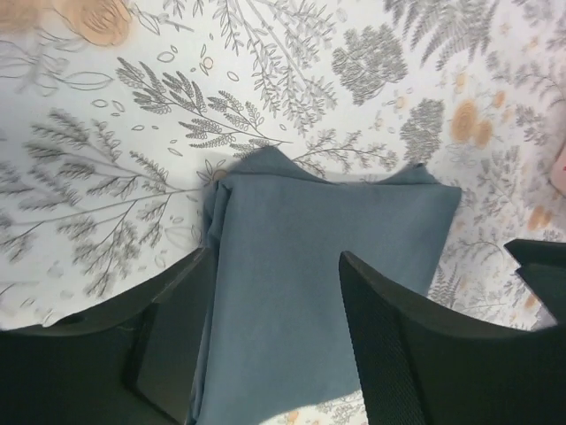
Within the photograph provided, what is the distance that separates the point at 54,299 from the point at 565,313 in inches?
13.92

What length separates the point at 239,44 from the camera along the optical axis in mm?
201

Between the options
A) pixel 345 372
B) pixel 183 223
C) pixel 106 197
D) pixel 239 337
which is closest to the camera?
pixel 106 197

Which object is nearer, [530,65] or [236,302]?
[236,302]

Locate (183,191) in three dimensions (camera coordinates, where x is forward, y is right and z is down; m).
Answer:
(0.212, -0.056, -0.015)

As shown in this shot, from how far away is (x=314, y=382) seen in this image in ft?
1.000

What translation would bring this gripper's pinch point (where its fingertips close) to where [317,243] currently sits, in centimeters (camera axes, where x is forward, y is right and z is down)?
(10.9, 3.3, 0.2)

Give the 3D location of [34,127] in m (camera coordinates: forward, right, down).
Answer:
(0.164, -0.116, -0.042)

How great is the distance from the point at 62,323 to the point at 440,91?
0.327 m

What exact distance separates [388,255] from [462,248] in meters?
0.161

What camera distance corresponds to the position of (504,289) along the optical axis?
512 mm

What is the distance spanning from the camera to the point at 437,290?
40.9 centimetres

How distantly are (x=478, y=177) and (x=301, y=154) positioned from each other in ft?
0.801

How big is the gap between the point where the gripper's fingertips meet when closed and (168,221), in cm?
9.2

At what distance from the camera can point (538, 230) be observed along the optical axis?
1.669 feet

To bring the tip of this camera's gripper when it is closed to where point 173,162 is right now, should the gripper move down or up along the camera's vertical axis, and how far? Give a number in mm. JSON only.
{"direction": "up", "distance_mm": 49}

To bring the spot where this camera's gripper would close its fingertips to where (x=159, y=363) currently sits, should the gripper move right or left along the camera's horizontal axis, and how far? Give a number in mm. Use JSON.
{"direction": "left", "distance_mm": 27}

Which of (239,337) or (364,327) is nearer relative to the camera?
(364,327)

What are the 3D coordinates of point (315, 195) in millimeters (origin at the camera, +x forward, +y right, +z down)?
(245, 28, -14)

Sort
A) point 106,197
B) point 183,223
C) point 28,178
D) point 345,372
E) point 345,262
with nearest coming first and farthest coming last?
point 345,262 < point 28,178 < point 106,197 < point 183,223 < point 345,372

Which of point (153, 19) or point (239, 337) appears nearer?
point (153, 19)

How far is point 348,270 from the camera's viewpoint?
0.408 ft

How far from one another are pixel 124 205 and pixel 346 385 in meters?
0.267

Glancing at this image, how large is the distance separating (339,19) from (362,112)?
0.222ft

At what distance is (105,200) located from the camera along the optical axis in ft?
0.625

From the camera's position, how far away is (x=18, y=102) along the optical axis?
0.518 ft

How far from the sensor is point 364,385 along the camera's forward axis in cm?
10.3
